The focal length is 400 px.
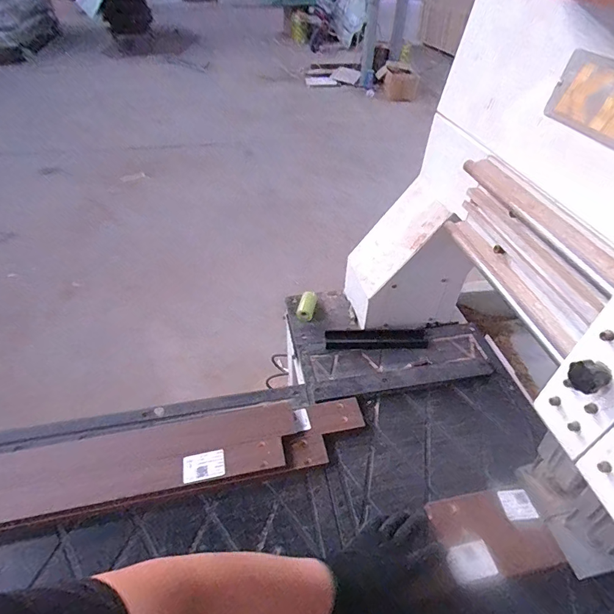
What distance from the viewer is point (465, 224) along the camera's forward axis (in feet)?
1.996

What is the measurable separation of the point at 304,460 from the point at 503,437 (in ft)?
1.116

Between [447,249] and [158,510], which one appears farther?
[447,249]

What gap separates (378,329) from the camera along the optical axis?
829 millimetres

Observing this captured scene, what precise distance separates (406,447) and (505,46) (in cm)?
60.2

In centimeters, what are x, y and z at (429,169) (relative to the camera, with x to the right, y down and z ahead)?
(22.3, -24.9, 71.7)

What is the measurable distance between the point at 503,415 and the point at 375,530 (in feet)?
1.105

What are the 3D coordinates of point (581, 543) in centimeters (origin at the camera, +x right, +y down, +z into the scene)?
(36.2, 31.1, 52.0)

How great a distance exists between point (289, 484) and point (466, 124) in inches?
24.24

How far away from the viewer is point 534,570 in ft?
1.702

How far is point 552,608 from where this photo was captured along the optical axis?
49.8 cm

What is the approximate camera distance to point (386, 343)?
813 mm

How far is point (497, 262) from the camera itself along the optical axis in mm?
552

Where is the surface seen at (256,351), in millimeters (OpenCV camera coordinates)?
(-237, 212, 1864)

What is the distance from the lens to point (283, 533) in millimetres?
567

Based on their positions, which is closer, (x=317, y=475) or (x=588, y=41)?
(x=588, y=41)

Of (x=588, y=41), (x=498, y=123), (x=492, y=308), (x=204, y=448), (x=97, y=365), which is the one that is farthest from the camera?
(x=97, y=365)

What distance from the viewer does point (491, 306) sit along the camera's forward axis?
1.104 meters

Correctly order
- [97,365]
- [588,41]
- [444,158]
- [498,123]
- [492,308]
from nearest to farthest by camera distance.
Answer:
[588,41], [498,123], [444,158], [492,308], [97,365]

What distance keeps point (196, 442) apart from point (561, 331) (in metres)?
0.528

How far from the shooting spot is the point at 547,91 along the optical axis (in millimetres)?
465

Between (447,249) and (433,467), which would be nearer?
(433,467)

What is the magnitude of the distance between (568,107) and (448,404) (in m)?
0.486
